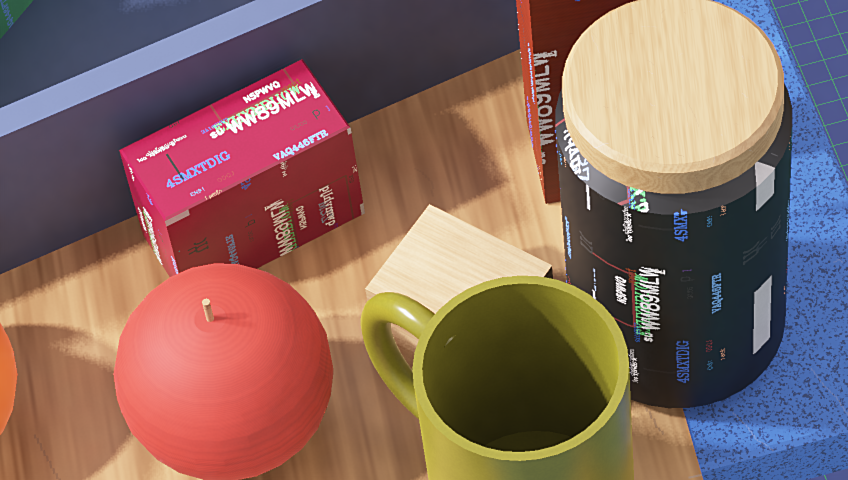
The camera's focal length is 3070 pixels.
Along the viewing direction, how far away is the jar at column 679, row 192? Answer in a sentence.
Answer:
The jar at column 679, row 192 lies at roughly 37.0 inches from the camera.
Tell me the distance from the camera to point column 382, row 203. Answer in a sentence.
Answer:
The distance between the lens and point column 382, row 203 is 43.5 inches.
Work out how far the mug at column 510, row 381 is from the camera's viewpoint. Answer in a sentence.
Answer:
In camera coordinates, the mug at column 510, row 381 has a depth of 39.9 inches.
What depth does the camera see the box at column 246, row 175 at? Answer in a sentence.
Answer:
The box at column 246, row 175 sits 41.3 inches from the camera.
the depth at point column 843, row 435? Answer in a sentence.
Answer:
In camera coordinates, point column 843, row 435 has a depth of 41.0 inches.
How far back from the lens is point column 396, row 39? Answer in a sentence.
Answer:
Point column 396, row 39 appears at a camera distance of 43.3 inches.
